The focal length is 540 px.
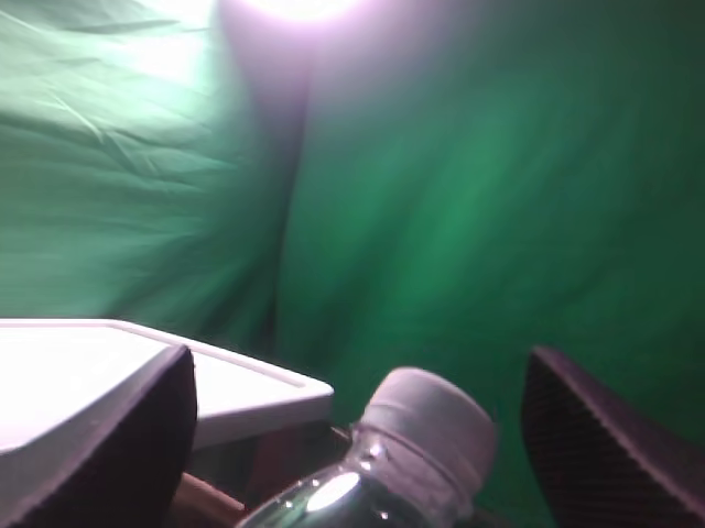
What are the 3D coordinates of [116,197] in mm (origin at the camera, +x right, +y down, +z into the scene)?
(-201, -42, 465)

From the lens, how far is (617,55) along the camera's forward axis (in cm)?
44.1

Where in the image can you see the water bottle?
(386, 473)

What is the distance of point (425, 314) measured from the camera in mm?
532

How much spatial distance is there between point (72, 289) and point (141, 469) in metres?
0.396

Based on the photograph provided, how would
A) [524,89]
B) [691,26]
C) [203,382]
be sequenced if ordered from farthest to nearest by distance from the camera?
[524,89] > [691,26] > [203,382]

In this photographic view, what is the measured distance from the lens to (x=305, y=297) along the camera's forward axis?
61.4cm

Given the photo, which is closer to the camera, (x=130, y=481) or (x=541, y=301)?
(x=130, y=481)

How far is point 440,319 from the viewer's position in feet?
1.716

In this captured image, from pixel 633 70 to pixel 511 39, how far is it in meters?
0.108

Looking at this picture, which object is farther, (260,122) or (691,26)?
(260,122)

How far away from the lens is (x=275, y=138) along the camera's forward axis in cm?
61.2

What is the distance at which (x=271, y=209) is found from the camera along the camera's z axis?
61.6 cm

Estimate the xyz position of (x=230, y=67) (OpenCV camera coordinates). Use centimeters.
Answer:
(-12.4, -18.3, 55.7)

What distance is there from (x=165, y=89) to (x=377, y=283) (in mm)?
275

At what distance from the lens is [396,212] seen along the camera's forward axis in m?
0.553

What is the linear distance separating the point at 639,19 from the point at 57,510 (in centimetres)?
49.8

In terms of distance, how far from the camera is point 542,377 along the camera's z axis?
0.358 ft
